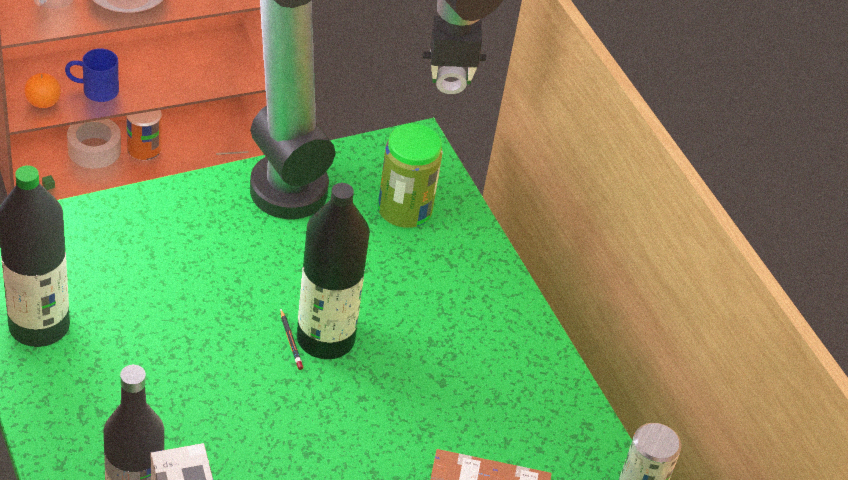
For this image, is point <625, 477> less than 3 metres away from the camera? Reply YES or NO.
YES.

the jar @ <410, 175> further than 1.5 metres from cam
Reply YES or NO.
YES.

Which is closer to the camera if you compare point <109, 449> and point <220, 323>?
Point <109, 449>.

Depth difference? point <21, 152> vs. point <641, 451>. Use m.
1.34 metres.

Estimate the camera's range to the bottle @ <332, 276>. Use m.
2.33 metres.

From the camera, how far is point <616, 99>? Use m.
2.53 metres.

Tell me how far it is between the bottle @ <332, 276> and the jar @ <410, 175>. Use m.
0.30 metres.

